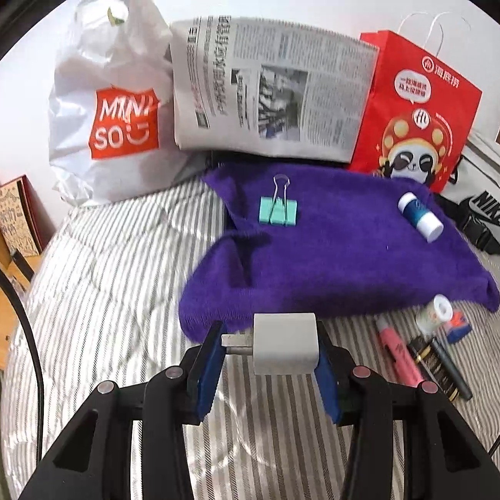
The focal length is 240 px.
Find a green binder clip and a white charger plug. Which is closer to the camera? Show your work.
Green binder clip: pixel (279, 210), depth ~ 25.7 cm
White charger plug: pixel (284, 344), depth ~ 9.5 cm
Depths: 9.5 < 25.7
Answer: white charger plug
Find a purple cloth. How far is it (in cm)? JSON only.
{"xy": [329, 254], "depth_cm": 24.0}
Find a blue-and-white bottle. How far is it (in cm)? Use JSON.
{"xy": [421, 212], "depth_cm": 27.9}
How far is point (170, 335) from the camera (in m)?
0.171
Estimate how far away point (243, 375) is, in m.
0.158
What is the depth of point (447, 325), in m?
0.190
